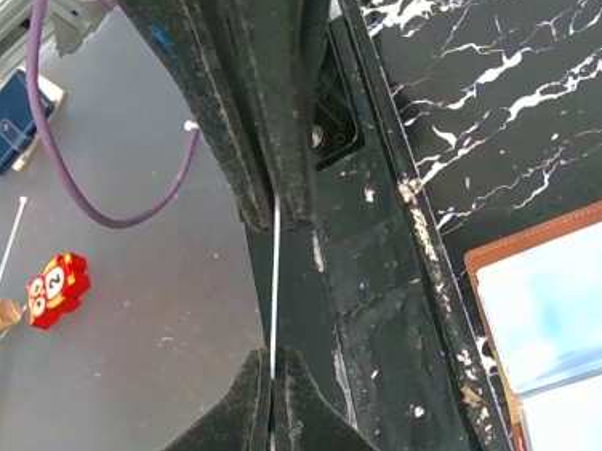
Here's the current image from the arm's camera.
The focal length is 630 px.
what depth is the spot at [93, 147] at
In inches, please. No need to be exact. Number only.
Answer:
25
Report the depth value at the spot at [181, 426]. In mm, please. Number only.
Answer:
442
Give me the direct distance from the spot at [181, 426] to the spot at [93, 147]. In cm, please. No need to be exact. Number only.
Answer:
33
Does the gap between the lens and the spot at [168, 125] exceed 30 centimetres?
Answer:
yes
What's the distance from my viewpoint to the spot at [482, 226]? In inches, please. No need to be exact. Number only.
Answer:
15
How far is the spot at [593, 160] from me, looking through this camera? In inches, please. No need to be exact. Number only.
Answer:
14
